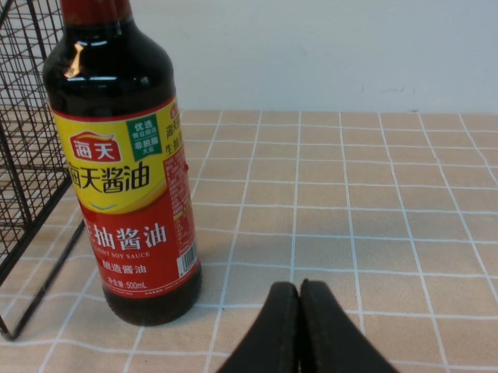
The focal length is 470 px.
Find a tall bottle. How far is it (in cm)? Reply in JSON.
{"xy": [109, 83], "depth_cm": 20.4}
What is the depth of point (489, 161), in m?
0.48
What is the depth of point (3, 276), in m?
0.28
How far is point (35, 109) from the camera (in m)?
0.56
